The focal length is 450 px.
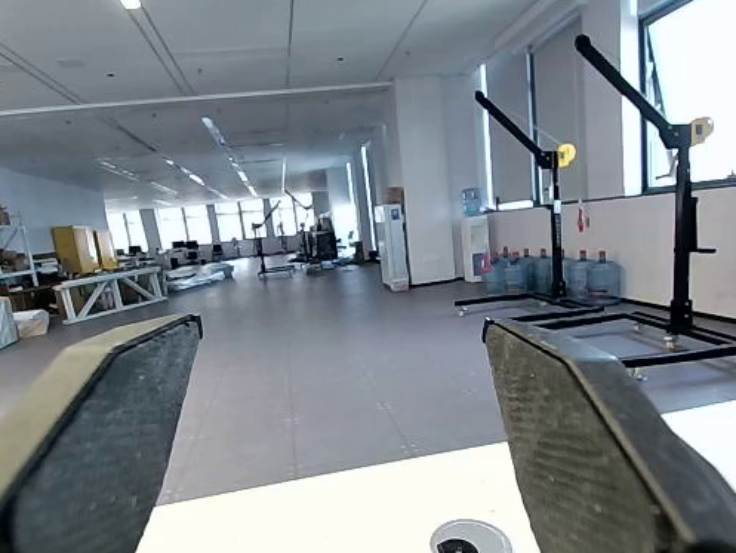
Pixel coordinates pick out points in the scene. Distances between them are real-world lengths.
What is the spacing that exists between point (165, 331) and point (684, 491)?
0.276 ft

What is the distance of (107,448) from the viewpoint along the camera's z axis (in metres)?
0.067

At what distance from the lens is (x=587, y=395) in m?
0.066

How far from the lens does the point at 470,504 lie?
1.226 feet

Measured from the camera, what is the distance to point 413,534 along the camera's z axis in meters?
0.344

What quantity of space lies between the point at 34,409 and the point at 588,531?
8.1cm

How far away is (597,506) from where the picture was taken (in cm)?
6.5

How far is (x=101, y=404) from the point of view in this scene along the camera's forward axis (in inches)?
2.56

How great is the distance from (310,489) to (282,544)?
69 mm

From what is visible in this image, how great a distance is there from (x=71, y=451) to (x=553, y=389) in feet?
0.239

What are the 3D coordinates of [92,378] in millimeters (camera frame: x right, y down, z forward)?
(-40, 15, 64)

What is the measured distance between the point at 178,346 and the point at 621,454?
7.9 centimetres

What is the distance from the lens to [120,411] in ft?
0.228

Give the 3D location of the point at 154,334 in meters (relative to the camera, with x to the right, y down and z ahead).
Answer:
(-0.039, 0.011, 0.081)

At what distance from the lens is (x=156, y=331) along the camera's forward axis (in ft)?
0.267

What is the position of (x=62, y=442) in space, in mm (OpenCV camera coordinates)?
(-41, 23, 59)

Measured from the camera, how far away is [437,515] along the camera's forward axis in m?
0.364
